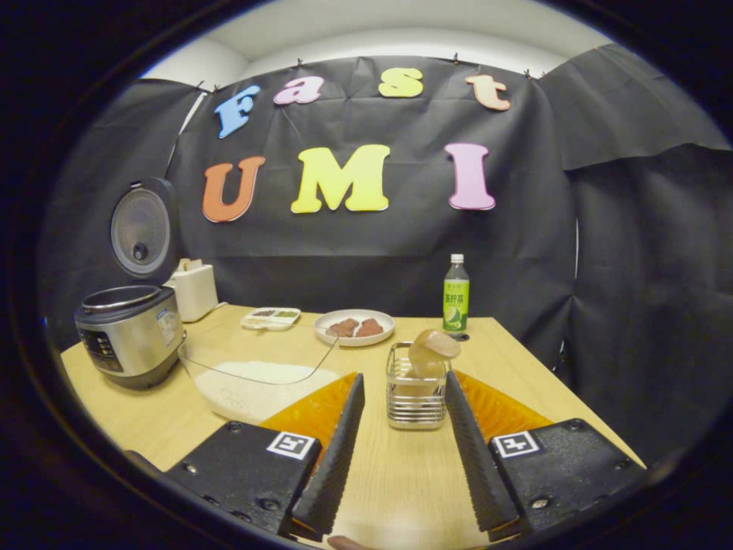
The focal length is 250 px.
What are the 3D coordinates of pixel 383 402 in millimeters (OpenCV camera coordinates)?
(20, 216, 324)

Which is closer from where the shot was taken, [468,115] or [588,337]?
[588,337]

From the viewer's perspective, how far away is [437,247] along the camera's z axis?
2.752ft

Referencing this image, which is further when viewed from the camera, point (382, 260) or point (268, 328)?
point (382, 260)

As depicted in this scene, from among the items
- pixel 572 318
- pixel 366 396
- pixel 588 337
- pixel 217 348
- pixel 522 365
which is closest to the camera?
pixel 366 396

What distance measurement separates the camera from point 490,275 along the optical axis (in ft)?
2.705

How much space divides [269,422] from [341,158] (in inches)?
37.87

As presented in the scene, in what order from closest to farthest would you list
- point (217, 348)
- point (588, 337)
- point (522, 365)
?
point (522, 365) < point (217, 348) < point (588, 337)

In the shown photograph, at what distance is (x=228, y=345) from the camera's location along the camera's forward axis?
509mm

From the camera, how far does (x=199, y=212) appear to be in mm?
901

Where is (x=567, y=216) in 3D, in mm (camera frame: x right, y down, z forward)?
(790, -278, 713)

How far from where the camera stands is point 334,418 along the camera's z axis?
0.300 ft

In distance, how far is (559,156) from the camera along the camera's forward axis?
68.5cm

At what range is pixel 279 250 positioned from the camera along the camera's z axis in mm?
901

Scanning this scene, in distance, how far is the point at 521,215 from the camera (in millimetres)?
773

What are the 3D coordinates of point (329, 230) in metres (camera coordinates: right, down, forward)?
(-0.138, -0.184, 0.878)

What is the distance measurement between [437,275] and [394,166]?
1.590 ft

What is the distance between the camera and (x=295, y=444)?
0.063 metres

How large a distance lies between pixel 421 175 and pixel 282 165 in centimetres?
55.5

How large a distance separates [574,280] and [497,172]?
1.931ft

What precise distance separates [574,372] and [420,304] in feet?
2.491

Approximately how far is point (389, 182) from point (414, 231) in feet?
0.756

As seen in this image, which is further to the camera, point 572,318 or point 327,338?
point 572,318
